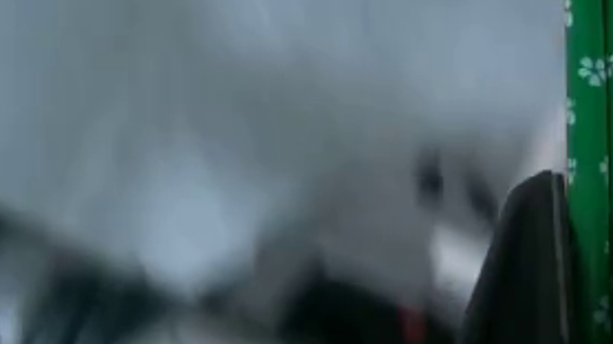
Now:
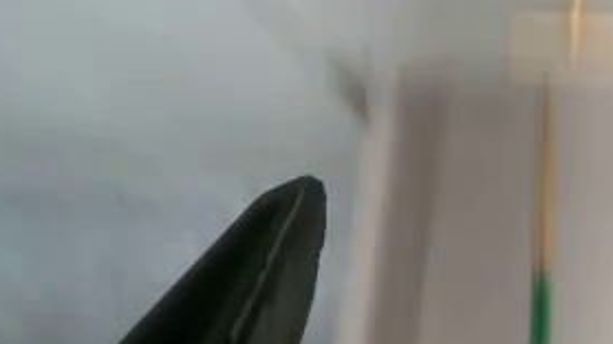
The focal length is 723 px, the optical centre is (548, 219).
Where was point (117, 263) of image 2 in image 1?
out of view
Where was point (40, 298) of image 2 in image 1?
out of view
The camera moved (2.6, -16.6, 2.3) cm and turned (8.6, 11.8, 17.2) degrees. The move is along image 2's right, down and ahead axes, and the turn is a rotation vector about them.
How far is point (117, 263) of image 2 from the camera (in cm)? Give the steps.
Same point in image 1: out of view, so can't triangulate
Estimated depth ≈ 98.3 cm
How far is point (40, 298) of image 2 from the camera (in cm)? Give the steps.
Same point in image 1: out of view, so can't triangulate
Estimated depth ≈ 98.4 cm
